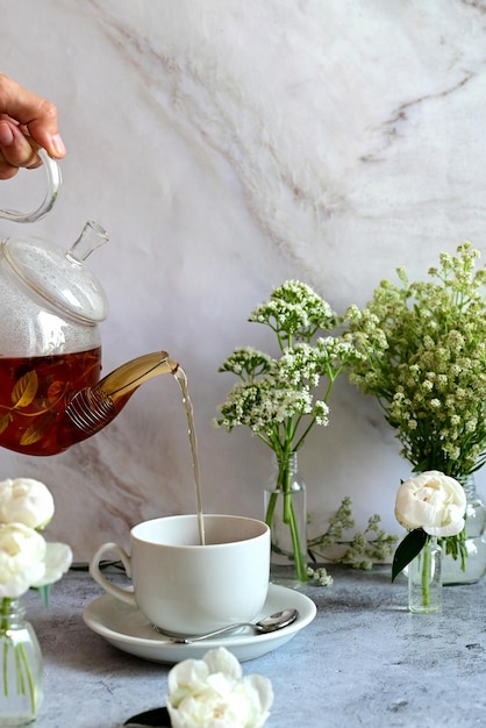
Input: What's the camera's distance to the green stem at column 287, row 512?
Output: ~113.1 cm
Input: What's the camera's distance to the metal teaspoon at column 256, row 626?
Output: ~98.3 cm
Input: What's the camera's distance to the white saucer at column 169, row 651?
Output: ~95.1 cm
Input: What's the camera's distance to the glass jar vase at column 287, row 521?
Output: ~113.3 cm
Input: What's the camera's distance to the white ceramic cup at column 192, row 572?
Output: ~95.3 cm
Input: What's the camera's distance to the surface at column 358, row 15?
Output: ~118.6 cm
